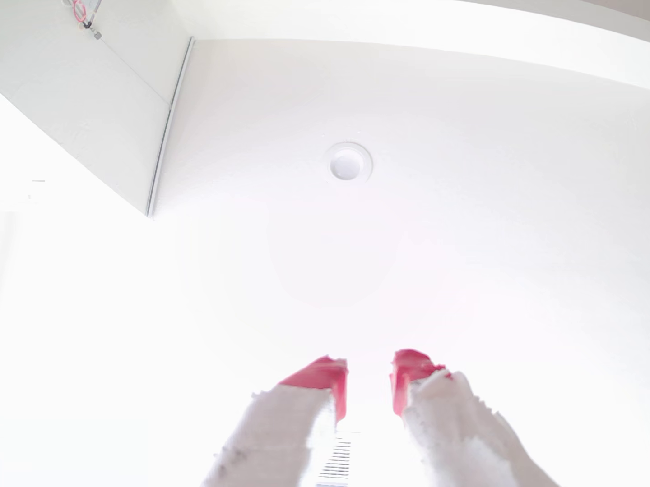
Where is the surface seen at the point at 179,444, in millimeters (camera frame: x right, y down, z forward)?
(-182, 248, 628)

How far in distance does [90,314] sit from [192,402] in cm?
18.6

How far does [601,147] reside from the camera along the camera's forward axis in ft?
2.319

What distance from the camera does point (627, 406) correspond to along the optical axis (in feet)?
1.982

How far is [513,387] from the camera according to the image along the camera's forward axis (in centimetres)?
62.1

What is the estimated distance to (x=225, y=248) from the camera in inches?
27.33

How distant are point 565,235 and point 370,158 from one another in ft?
0.909

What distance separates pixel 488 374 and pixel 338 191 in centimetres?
29.5

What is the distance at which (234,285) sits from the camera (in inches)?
26.77

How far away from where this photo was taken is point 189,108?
0.757m

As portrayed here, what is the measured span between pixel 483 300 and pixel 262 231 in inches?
11.26

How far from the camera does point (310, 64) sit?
2.514 ft

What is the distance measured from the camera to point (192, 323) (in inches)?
26.40

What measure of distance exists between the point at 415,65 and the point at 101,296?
1.779ft

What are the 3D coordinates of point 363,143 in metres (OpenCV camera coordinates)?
(0.050, -0.132, 0.724)

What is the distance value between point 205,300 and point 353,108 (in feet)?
1.056

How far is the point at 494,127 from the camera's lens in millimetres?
721

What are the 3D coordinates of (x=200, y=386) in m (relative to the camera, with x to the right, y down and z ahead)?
(-0.153, 0.174, 0.648)
